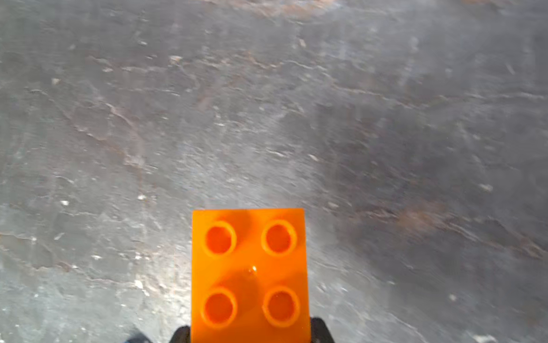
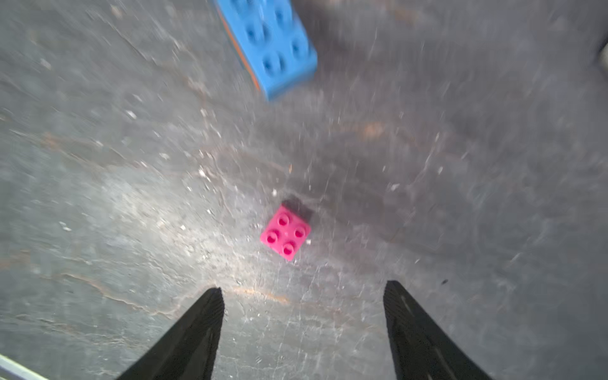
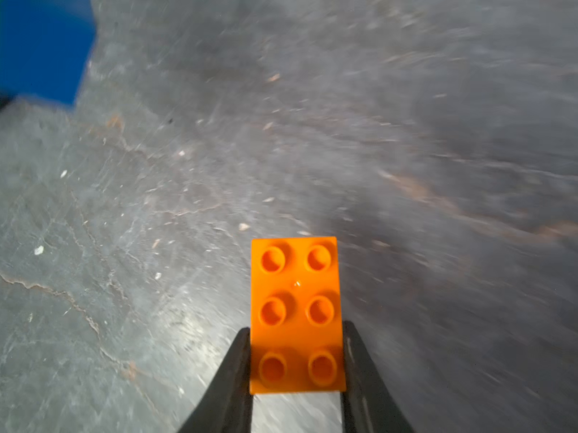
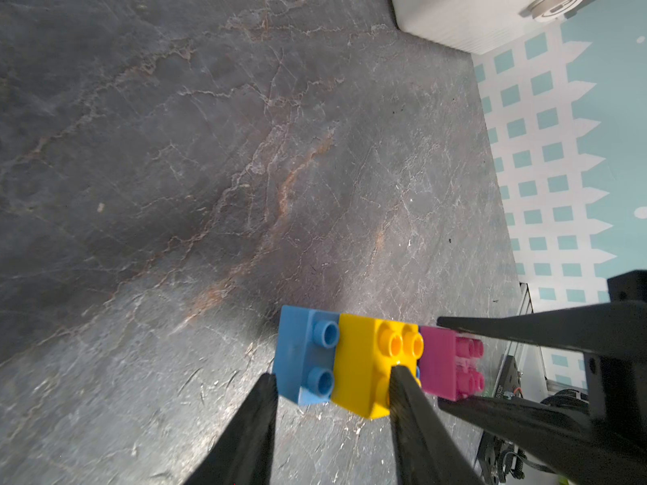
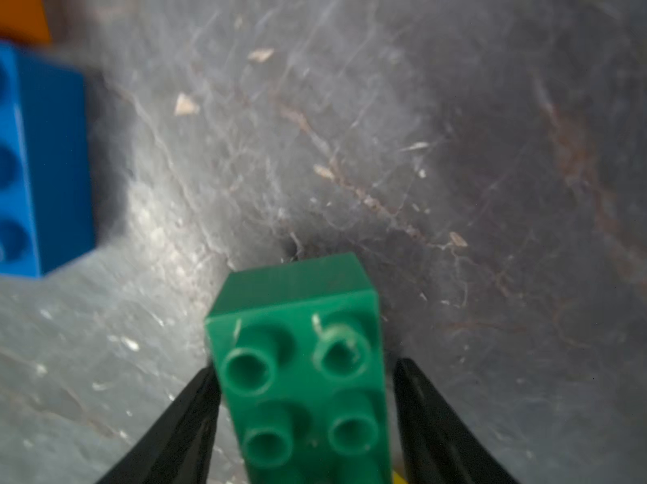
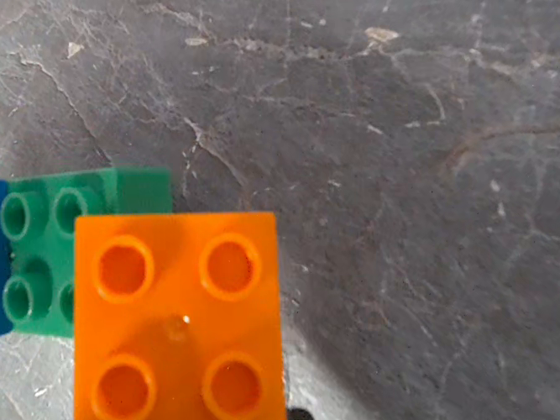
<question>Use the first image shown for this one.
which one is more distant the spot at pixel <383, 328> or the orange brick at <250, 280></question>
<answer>The spot at pixel <383, 328>.</answer>
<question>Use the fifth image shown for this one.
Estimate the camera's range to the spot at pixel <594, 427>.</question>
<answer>4.7 inches.</answer>
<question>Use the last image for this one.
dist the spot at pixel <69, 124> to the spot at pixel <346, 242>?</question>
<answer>3.4 inches.</answer>
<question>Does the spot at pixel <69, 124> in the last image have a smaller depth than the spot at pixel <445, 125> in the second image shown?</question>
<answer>Yes.</answer>
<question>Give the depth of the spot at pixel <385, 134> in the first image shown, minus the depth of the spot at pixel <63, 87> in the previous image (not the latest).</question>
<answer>3.9 inches.</answer>
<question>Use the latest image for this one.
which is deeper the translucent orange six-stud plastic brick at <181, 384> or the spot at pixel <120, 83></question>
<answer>The spot at pixel <120, 83>.</answer>
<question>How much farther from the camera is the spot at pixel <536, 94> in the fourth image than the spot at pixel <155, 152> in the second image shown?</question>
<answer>12.0 inches.</answer>
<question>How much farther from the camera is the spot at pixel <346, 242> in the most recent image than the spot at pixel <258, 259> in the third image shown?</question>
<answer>1.9 inches.</answer>
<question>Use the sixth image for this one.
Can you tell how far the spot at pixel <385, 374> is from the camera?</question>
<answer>5.3 inches.</answer>
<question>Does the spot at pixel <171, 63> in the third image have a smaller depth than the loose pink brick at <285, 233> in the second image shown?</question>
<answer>No.</answer>
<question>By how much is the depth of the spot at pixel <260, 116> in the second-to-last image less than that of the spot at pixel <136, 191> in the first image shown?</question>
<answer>4.3 inches.</answer>
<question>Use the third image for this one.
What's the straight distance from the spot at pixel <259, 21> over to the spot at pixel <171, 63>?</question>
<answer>3.3 inches.</answer>
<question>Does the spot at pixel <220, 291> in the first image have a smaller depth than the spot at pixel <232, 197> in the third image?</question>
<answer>Yes.</answer>
